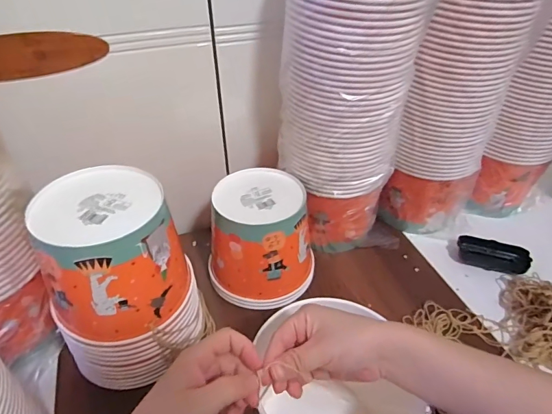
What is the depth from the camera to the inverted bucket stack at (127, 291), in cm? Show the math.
Opposite edges: (79, 169), (148, 385)
Real span parallel to the image plane ≈ 26.8 cm
Span in the image = √((148 - 79)² + (385 - 169)²) = 227 px
Focal length ≈ 400 px
Distance = focal length × real span / span in the image = 400 × 26.8 / 227 = 47.2 cm
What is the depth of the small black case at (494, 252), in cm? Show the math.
Opposite edges: (457, 246), (532, 261)
Real span parallel to the image plane ≈ 12.8 cm
Span in the image = √((532 - 457)² + (261 - 246)²) = 76 px
Distance = focal length × real span / span in the image = 400 × 12.8 / 76 = 67.4 cm
